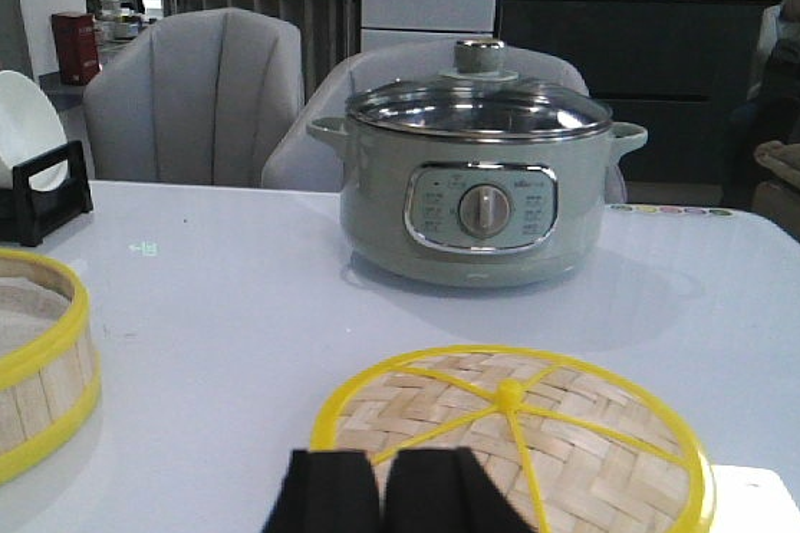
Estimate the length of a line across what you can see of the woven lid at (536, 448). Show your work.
Real span ≈ 21.3 cm
Edges: (372, 368), (707, 532)
Span in pixels = √((707 − 372)² + (532 − 368)²) = 373 px
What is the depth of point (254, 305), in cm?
59.2
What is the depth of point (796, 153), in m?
1.512
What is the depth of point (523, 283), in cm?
61.0
